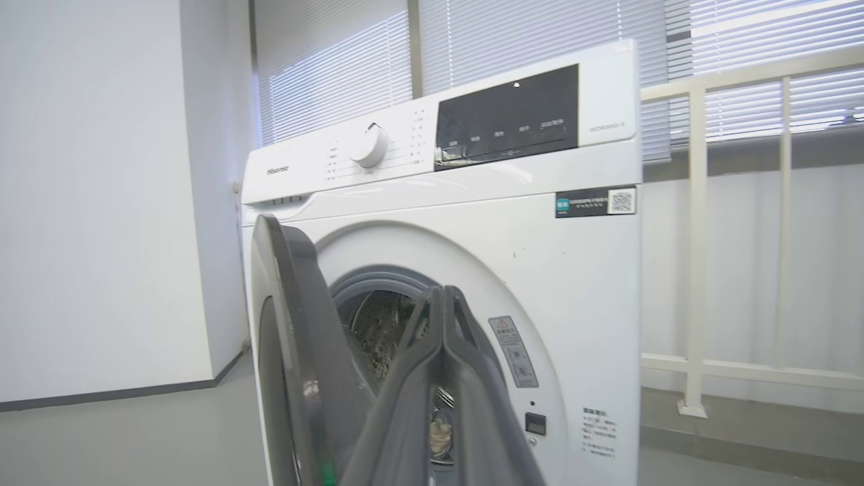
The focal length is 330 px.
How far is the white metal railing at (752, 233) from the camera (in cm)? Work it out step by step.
Actual size ≈ 81.6 cm
Opposite edges: (752, 66), (752, 379)
Size in pixels = 379 − 66 = 313 px
Distance from the camera = focal length × actual size / size in pixels = 330 × 81.6 / 313 = 86.0 cm
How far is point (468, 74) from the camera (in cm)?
121.0
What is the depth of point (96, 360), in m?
1.215
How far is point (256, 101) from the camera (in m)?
1.789
